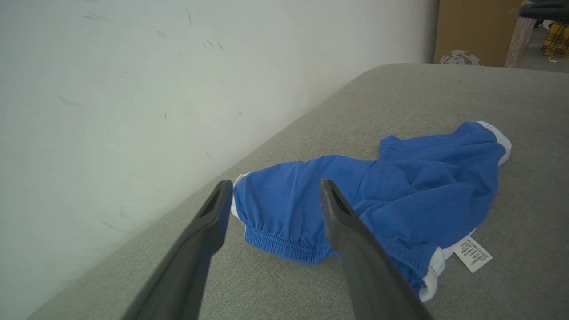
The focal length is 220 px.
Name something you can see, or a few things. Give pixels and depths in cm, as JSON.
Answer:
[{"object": "garment", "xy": [400, 187], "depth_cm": 21.0}]

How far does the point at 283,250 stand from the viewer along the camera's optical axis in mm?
223

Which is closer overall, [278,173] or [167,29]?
[278,173]

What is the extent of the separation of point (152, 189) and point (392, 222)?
1.678 ft

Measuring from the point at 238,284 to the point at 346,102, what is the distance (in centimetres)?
40.6

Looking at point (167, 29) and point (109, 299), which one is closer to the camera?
point (109, 299)

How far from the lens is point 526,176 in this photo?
0.241 m

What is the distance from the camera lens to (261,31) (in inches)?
20.01

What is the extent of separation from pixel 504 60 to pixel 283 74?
830 millimetres

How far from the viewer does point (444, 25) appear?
845mm

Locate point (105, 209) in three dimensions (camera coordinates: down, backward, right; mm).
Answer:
(123, -459, -385)

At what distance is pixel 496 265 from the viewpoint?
0.189 m

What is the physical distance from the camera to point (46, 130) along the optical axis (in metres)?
0.350

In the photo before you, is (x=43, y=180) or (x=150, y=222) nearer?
(x=43, y=180)

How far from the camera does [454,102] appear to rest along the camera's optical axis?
14.39 inches

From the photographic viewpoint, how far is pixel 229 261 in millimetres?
259

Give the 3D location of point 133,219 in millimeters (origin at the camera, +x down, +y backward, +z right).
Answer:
(156, -502, -353)

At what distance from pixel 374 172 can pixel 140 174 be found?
481mm
